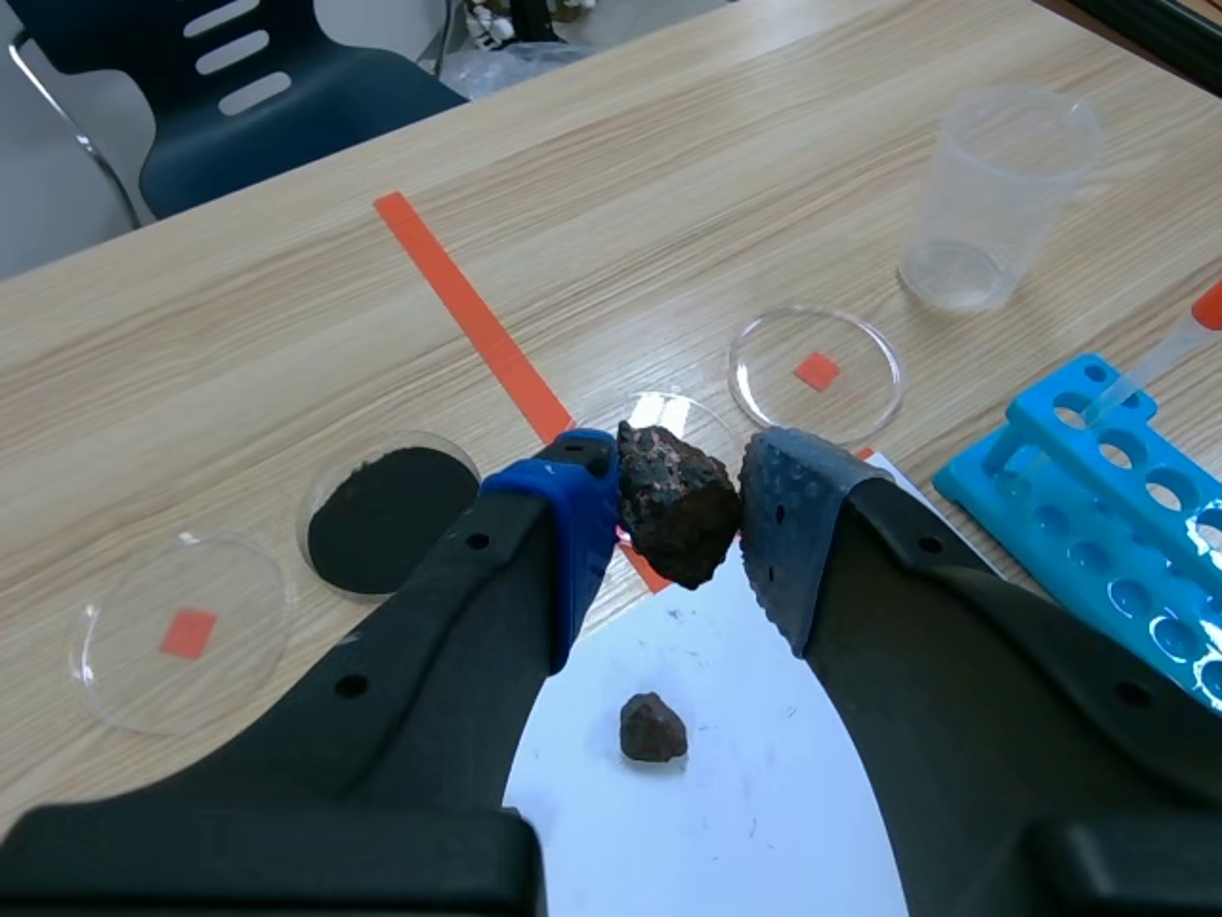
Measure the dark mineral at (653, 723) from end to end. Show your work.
True span ≈ 2.5 cm
Endpoints: (653, 694), (653, 761)
Apparent span = 761 - 694 = 67 px
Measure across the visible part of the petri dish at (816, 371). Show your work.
True span ≈ 9.1 cm
Endpoints: (732, 353), (901, 392)
Apparent span = √((901 - 732)² + (392 - 353)²) = 173 px
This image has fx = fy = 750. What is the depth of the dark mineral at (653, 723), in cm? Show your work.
Depth = focal length × true span / apparent span = 750 × 2.5 / 67 = 28.0 cm
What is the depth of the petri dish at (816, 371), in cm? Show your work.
Depth = focal length × true span / apparent span = 750 × 9.1 / 173 = 39.5 cm
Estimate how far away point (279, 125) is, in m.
1.026
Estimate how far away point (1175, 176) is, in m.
0.484
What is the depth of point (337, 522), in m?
0.356
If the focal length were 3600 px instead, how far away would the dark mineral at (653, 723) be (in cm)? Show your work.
Depth = focal length × true span / apparent span = 3600 × 2.5 / 67 = 134.3 cm
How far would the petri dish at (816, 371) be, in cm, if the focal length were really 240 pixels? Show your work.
Depth = focal length × true span / apparent span = 240 × 9.1 / 173 = 12.6 cm
